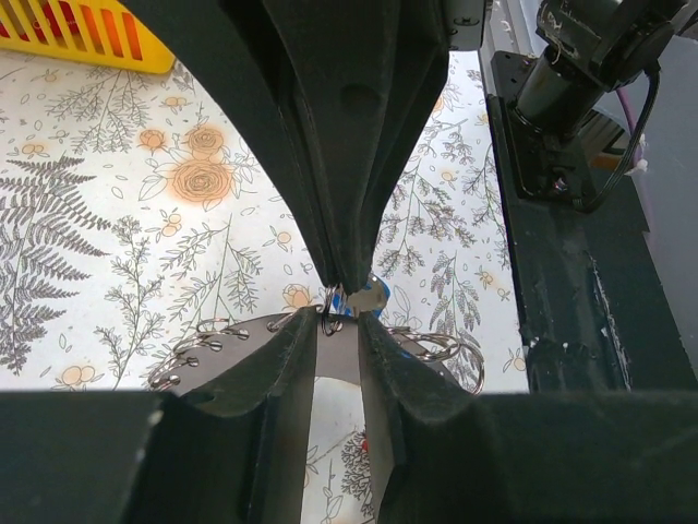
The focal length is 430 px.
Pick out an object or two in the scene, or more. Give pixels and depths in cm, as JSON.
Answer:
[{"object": "blue-headed key", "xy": [370, 295], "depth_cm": 16.0}]

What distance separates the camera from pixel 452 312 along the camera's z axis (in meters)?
0.29

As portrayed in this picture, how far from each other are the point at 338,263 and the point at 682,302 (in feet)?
1.07

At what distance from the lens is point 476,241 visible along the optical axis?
1.058 ft

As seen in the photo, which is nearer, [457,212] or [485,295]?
[485,295]

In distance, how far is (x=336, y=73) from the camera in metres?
0.08

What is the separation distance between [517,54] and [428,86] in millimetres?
405

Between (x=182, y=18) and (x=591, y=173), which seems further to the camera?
(x=591, y=173)

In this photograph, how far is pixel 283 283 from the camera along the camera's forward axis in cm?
28.1

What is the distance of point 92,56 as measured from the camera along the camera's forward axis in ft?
1.11

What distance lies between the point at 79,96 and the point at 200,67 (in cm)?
32.5

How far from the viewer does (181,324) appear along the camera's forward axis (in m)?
0.26

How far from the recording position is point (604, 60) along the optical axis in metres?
0.30

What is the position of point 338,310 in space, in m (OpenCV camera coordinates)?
(-0.001, 0.016, 0.154)

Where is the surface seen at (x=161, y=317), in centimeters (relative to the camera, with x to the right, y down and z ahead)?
(-10.8, 3.1, 25.7)

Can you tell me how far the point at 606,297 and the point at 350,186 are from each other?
289mm

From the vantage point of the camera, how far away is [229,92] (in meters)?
0.09

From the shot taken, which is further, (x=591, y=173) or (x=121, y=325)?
(x=591, y=173)
